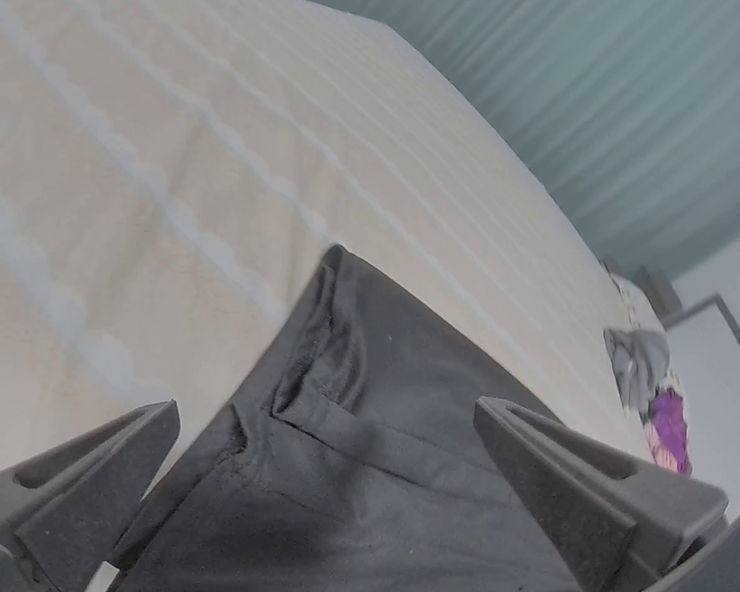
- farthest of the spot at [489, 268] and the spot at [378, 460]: The spot at [489, 268].
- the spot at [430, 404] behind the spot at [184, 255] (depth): 58 mm.
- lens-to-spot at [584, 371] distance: 478 mm.
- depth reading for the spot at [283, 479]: 128 mm.
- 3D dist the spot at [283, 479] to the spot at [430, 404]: 107 mm.
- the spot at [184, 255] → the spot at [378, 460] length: 144 mm.
